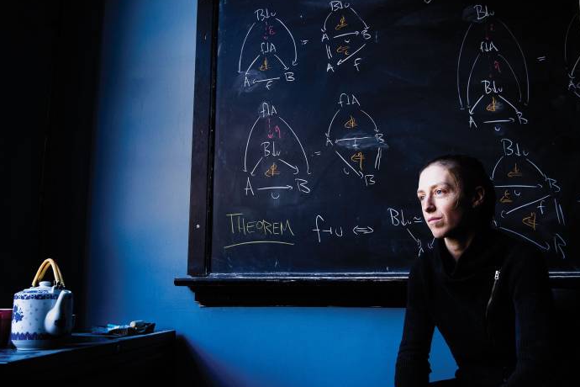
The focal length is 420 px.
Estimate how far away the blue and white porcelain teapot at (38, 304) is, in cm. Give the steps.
Edges: (47, 258), (41, 349)
True size ≈ 28.3 cm
Apparent size = √((47 - 41)² + (349 - 258)²) = 91 px
Depth = focal length × true size / apparent size = 420 × 28.3 / 91 = 130.6 cm
